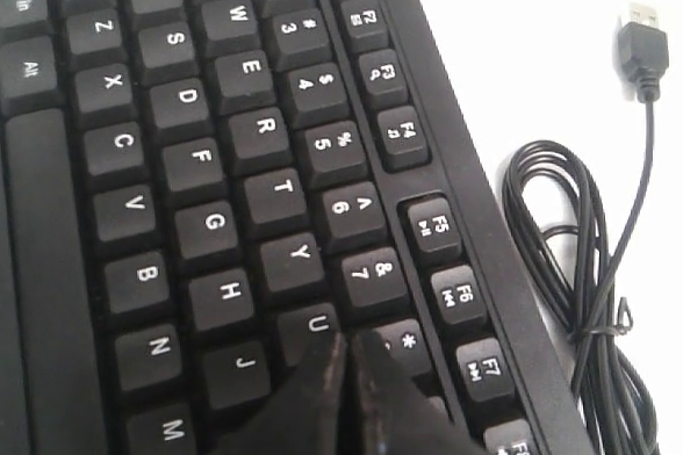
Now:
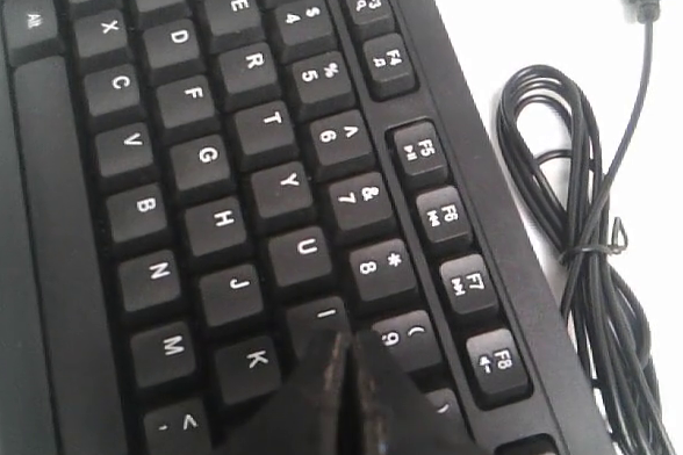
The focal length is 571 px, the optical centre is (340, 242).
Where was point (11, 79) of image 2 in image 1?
[2, 130]
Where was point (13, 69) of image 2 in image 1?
[5, 120]
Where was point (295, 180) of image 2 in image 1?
[306, 252]
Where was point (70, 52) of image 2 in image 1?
[69, 105]
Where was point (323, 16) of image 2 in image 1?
[336, 84]
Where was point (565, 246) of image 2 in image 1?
[573, 326]
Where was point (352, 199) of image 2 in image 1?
[365, 274]
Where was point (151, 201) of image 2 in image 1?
[153, 269]
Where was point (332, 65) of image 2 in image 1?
[346, 134]
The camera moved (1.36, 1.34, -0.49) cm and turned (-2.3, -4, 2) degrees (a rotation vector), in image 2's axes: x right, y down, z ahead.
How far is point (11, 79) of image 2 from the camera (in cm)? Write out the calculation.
In image 1: (2, 130)
Lens distortion: small
Corrected for the turn = (2, 130) rotated by (2.3, 4, -2) degrees = (47, 122)
Shift in y = 122 - 79 = 43 px
Pixels from centre = 122 - 242 = -120 px
Depth = (focal length × move down - pixels from centre × move ahead) / shift = (571 × 1.34 - (-120) × (-0.49)) / 43 = (765.14 - 58.8) / 43 = 706.34 / 43 = 16.4 cm
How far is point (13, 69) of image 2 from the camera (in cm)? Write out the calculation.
In image 1: (5, 120)
Lens distortion: small
Corrected for the turn = (5, 120) rotated by (2.3, 4, -2) degrees = (50, 112)
Shift in y = 112 - 69 = 43 px
Pixels from centre = 112 - 242 = -130 px
Depth = (focal length × move down - pixels from centre × move ahead) / shift = (571 × 1.34 - (-130) × (-0.49)) / 43 = (765.14 - 63.7) / 43 = 701.44 / 43 = 16.3 cm
